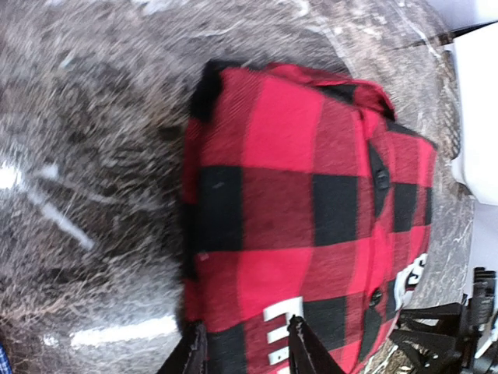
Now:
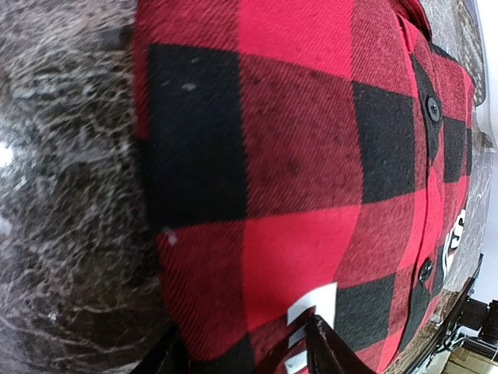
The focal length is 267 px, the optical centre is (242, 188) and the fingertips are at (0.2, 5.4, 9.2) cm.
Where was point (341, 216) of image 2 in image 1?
[298, 253]
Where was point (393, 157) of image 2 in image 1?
[338, 217]
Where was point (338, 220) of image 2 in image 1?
[296, 256]
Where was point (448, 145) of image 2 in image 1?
[399, 203]
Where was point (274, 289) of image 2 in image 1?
[258, 295]
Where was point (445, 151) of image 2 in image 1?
[395, 208]
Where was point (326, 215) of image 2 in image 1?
[288, 252]
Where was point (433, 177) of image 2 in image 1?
[378, 229]
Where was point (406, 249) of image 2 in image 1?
[353, 279]
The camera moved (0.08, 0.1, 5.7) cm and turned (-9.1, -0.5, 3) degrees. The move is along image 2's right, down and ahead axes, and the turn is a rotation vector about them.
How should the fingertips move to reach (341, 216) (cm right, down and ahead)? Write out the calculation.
Same point in image 1: (298, 253)
Lens distortion: small
With the camera's turn undone = (298, 253) rotated by (9.1, 0.5, -3) degrees = (301, 207)
Shift in x = 301 - 341 = -40 px
Pixels from centre = 301 - 242 = 59 px
Depth = (focal length · move right - pixels from centre · move ahead) / shift = (267 · 0.08 - 59 · 5.7) / (-40) = (21.36 - 336.3) / (-40) = -314.94 / (-40) = 7.9 cm
Right of the camera ≈ 3.1 cm
Down from the camera ≈ 0.9 cm
Offset = (right, down, depth) - fingertips = (3.1, 0.9, 7.9) - (0.2, 5.4, 9.2) = (2.9, -4.5, -1.3) cm
Between the fingers? no
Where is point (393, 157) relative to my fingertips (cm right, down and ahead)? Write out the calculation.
Same point in image 1: (338, 217)
Lens distortion: too large to triangulate
Depth ≈ 8.7 cm
Right of the camera ≈ 5.5 cm
Down from the camera ≈ -1.1 cm
Offset = (right, down, depth) - fingertips = (5.5, -1.1, 8.7) - (0.2, 5.4, 9.2) = (5.3, -6.5, -0.5) cm
Between the fingers? no
